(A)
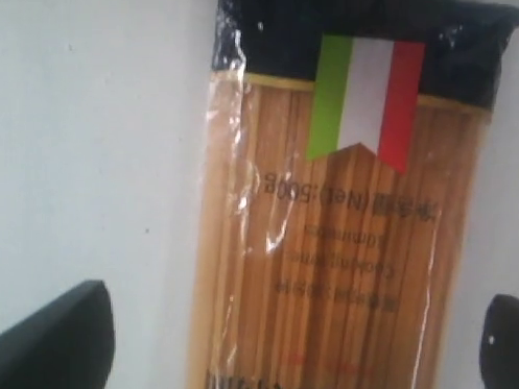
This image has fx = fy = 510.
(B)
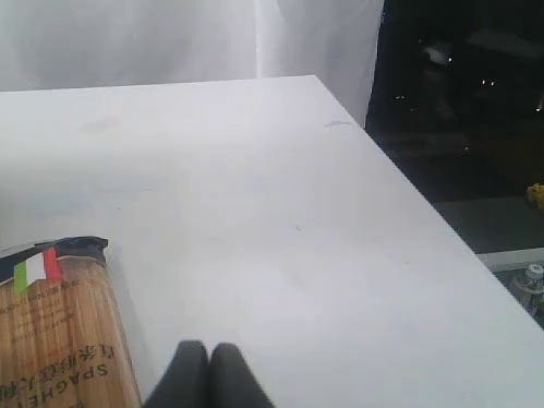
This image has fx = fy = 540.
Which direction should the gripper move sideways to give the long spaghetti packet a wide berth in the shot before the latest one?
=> left
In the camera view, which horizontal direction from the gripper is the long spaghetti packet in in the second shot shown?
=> left
